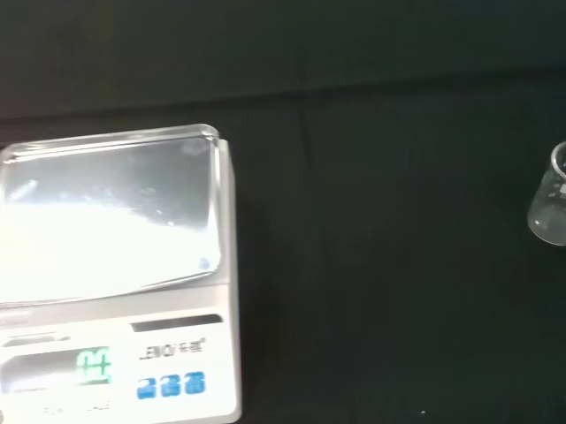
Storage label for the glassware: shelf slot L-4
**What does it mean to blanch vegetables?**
Boil briefly, then cool in ice water

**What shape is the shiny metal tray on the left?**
It is a flat rectangle with rounded corners.

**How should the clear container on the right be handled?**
Grip it gently and keep it upright, since it may be breakable.

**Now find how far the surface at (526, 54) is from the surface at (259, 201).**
around 14.9 inches

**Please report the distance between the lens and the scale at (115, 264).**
around 15.3 inches

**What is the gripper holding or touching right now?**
Nothing that can be seen

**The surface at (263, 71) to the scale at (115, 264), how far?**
around 13.2 inches

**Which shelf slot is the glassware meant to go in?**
The glassware goes in shelf slot L-4.

